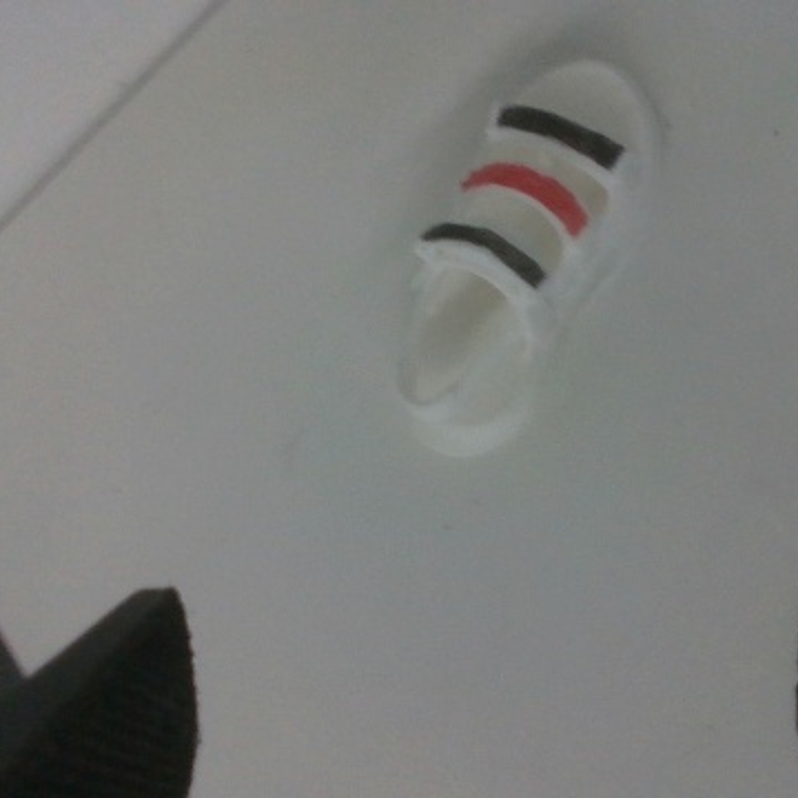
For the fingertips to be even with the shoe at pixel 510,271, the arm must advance 174 mm.
